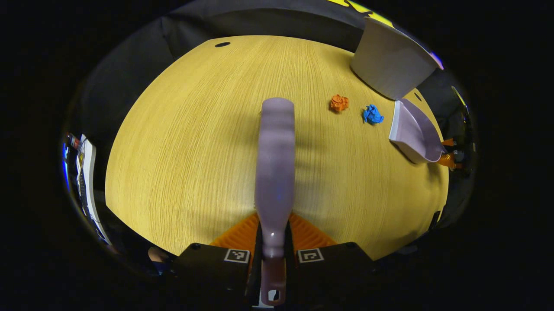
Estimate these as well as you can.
Depth estimate for the orange paper ball located at column 338, row 103, please. About 17.4 cm
Is the surface at column 194, row 100 or is the surface at column 377, row 187 the farther one from the camera? The surface at column 194, row 100
Work out how far the round wooden table located at column 194, row 143 is from the camera's viewpoint. About 16.0 cm
Depth to the surface at column 183, row 106, please. About 17.7 cm
Is the surface at column 166, row 192 located more distant from the camera compared to the blue paper ball located at column 373, row 114? Nope
Is the surface at column 228, row 179 farther from the camera than the surface at column 174, row 77? Nope
